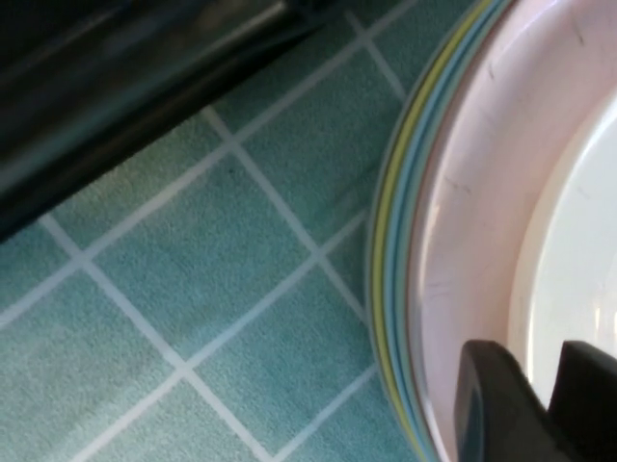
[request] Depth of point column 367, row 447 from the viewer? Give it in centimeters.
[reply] 17.8 cm
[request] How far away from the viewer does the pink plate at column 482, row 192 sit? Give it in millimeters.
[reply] 157 mm
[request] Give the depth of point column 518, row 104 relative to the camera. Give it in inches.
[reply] 6.1 in
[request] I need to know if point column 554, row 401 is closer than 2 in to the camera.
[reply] Nope
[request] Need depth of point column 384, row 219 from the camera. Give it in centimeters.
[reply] 14.4 cm
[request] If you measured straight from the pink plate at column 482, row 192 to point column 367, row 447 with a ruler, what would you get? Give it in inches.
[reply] 3.3 in
